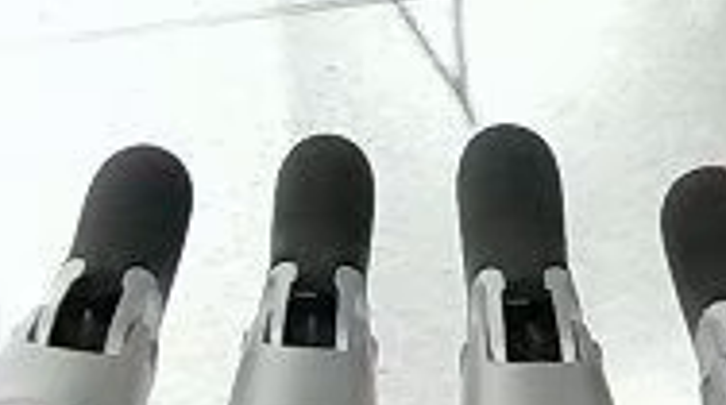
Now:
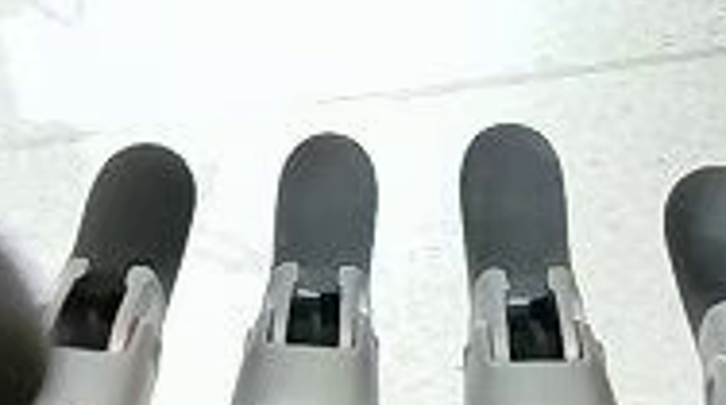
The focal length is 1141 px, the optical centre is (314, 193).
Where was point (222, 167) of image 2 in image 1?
[92, 80]
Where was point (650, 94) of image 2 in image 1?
[538, 7]
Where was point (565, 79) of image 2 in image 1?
out of view
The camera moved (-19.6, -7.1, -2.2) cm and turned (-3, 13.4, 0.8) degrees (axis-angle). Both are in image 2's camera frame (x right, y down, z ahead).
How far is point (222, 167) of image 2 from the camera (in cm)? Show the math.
In image 1: (92, 80)
Lens distortion: small
Without the rotation = (92, 80) rotated by (3, -13.4, -0.8) degrees = (-209, 13)
Parallax in x = -209 − 222 = -431 px
Pixels from centre = -209 − 314 = -523 px
Depth = (focal length × move right − pixels from centre × move ahead) ÷ parallax = (1141 × (-19.6) − (-523) × (-2.2)) ÷ (-431) = (-22363.6 − 1150.6) ÷ (-431) = -23514.2 ÷ (-431) = 54.6 cm
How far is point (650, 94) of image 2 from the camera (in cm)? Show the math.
In image 1: (538, 7)
Lens distortion: small
Without the rotation = (538, 7) rotated by (3, -13.4, -0.8) degrees = (266, -53)
Parallax in x = 266 − 650 = -384 px
Pixels from centre = 266 − 314 = -48 px
Depth = (focal length × move right − pixels from centre × move ahead) ÷ parallax = (1141 × (-19.6) − (-48) × (-2.2)) ÷ (-384) = (-22363.6 − 105.6) ÷ (-384) = -22469.2 ÷ (-384) = 58.5 cm
